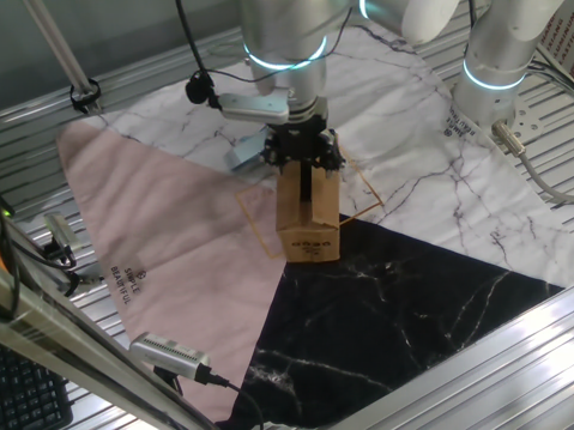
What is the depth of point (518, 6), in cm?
89.1
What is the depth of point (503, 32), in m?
0.965
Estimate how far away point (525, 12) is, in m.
0.901
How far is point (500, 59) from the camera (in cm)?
101.6
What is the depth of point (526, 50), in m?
1.006
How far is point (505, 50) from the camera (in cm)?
99.7
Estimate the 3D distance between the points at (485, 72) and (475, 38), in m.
0.067
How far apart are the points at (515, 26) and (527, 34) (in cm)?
3.5
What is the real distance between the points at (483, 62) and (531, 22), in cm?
12.9
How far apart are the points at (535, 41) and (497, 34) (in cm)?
7.6
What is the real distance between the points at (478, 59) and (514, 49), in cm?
7.5
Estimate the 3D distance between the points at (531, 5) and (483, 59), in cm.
16.0
